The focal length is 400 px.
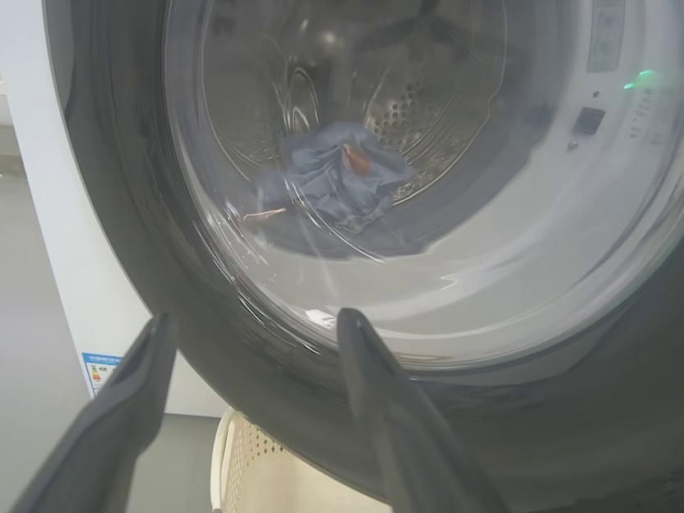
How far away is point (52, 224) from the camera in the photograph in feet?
1.173

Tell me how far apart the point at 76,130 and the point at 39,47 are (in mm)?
71

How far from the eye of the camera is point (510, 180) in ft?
1.392

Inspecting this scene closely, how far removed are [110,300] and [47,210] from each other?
0.118m

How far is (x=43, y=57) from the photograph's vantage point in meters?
0.284

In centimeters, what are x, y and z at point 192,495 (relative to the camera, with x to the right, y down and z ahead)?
(-18.6, 30.5, 46.6)

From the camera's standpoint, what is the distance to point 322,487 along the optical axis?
525 millimetres

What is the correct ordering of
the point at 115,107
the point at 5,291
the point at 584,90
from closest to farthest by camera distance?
the point at 115,107
the point at 584,90
the point at 5,291

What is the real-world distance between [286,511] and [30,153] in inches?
19.65

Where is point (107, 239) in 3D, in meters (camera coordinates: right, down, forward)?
(-0.221, -0.017, 0.350)

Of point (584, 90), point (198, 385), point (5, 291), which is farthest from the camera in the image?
point (5, 291)

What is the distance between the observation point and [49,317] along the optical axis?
64.7 cm

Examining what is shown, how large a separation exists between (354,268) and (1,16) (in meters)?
0.390

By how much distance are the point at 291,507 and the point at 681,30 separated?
0.613m

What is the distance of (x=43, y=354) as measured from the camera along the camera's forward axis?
593 mm

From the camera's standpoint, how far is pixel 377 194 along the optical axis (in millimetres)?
459

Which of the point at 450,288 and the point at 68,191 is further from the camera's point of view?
the point at 450,288

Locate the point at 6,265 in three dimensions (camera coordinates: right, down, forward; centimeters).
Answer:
(-71.1, 1.5, 73.8)

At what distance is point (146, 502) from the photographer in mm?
446

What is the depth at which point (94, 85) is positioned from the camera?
276mm

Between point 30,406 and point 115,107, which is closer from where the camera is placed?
point 115,107

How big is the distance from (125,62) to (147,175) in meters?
0.088
